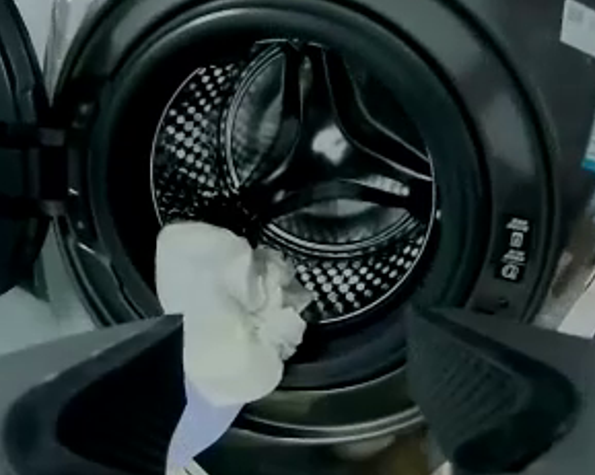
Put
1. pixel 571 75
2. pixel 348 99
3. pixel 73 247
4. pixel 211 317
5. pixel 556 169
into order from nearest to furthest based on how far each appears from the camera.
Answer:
pixel 571 75, pixel 556 169, pixel 211 317, pixel 73 247, pixel 348 99

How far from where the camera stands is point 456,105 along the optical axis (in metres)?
0.183

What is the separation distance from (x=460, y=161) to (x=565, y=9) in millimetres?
131

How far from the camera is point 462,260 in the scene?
23.3cm

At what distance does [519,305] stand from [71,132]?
45.2 cm

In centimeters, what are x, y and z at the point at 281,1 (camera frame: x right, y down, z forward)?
(-1.2, -16.8, 17.9)

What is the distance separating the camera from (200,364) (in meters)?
0.307

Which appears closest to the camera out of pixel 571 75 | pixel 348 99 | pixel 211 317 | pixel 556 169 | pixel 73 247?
pixel 571 75

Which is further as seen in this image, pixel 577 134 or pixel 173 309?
pixel 173 309

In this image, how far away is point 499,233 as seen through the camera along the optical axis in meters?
0.212

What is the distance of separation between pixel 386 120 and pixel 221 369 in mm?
514

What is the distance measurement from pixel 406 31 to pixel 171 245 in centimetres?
29.2

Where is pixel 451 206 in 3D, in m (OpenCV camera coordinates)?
(0.115, -0.019, 0.219)

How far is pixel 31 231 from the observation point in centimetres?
29.0

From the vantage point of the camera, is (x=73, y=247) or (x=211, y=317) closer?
(x=211, y=317)

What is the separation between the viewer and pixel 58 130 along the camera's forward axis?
0.831 ft

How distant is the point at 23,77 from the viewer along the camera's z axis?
0.209m

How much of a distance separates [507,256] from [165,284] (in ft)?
1.013

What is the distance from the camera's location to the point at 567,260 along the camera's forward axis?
20.4 cm

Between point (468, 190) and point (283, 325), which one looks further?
point (283, 325)

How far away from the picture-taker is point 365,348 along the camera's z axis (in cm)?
30.3

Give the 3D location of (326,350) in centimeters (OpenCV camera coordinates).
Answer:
(3.0, 11.9, 33.2)

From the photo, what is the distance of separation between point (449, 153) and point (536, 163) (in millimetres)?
62
